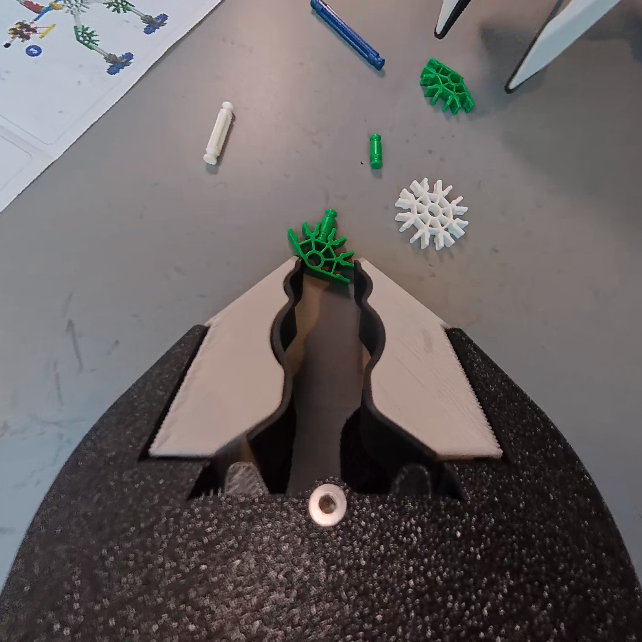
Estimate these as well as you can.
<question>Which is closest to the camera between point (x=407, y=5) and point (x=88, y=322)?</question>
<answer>point (x=88, y=322)</answer>
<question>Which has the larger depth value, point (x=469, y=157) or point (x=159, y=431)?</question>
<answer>point (x=469, y=157)</answer>
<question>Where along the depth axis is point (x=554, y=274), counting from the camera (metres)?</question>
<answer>0.171 metres</answer>
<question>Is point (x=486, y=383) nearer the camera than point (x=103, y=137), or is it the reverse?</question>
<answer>point (x=486, y=383)</answer>
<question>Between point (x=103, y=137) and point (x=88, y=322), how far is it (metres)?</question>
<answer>0.088 metres</answer>
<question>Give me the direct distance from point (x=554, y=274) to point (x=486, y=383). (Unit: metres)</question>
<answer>0.133 metres</answer>
